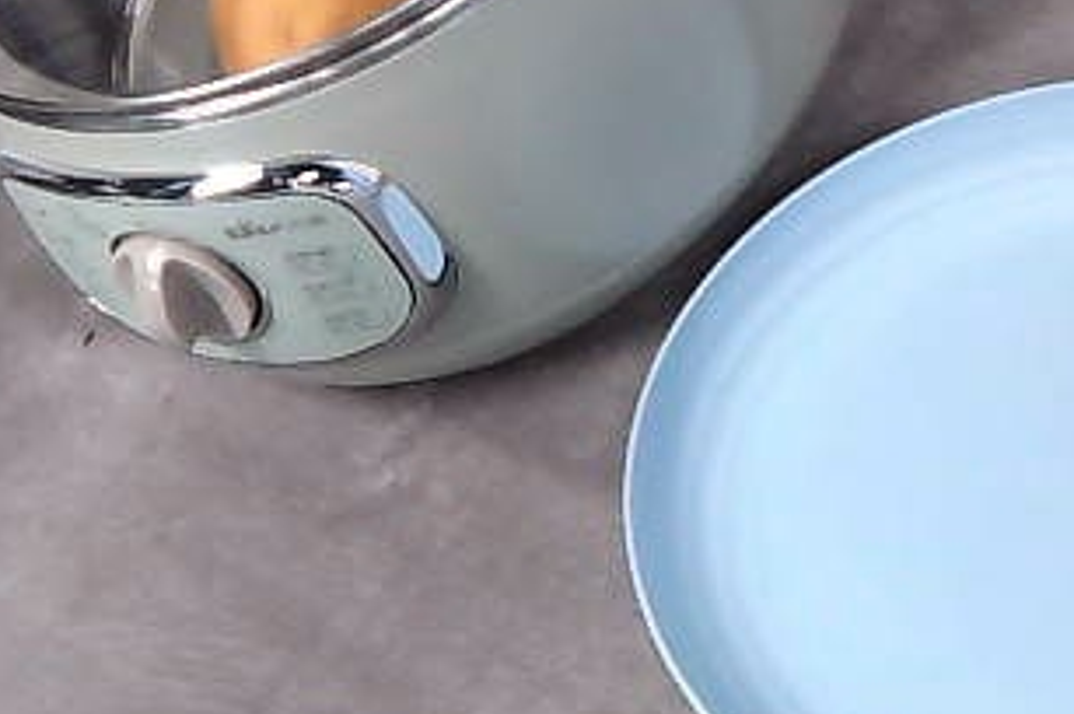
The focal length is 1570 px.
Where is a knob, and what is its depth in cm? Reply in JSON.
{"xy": [194, 295], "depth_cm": 38.3}
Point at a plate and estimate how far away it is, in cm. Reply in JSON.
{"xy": [1023, 460], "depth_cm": 36.9}
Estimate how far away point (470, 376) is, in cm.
44.9
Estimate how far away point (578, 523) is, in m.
0.415
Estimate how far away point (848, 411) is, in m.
0.392
